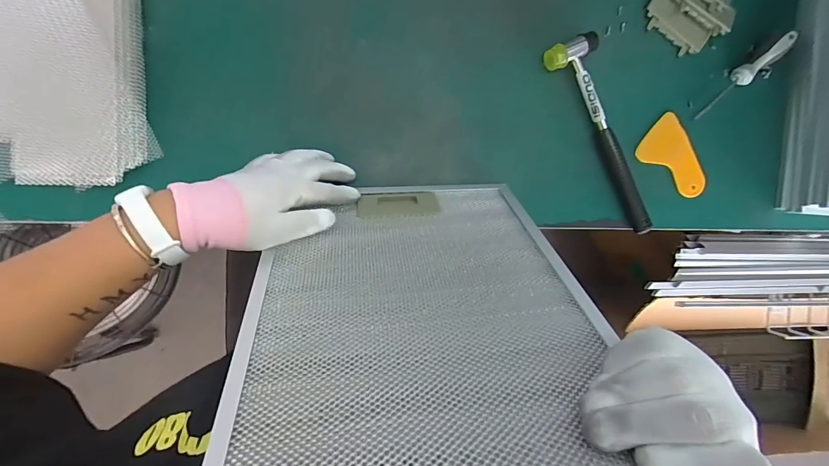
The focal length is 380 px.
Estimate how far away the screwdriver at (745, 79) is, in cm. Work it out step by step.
Opposite edges: (694, 119), (798, 33)
Real size parallel to the image plane ≈ 16.8 cm
Apparent size = sqrt((798 - 694)^2 + (119 - 33)^2) = 135 px
Depth = focal length * real size / apparent size = 380 * 16.8 / 135 = 47.3 cm
